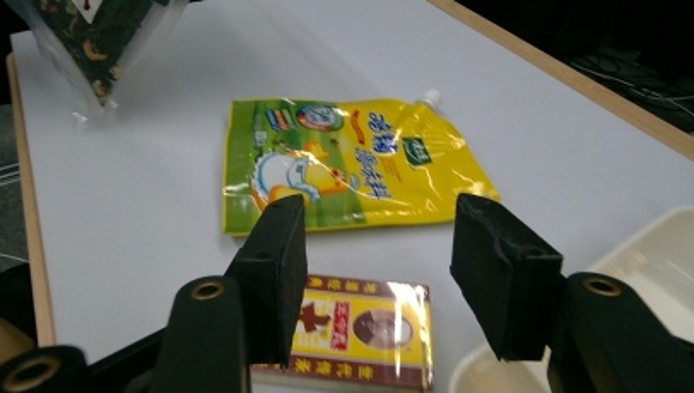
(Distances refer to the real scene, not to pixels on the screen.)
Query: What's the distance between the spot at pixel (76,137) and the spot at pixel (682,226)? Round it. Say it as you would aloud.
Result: forty-seven centimetres
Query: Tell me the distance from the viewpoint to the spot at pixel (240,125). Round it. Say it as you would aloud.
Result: thirty-one centimetres
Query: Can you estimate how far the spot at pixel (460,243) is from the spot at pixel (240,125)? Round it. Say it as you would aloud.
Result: twenty-six centimetres
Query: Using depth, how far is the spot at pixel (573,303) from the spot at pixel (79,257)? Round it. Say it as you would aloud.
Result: twenty-nine centimetres
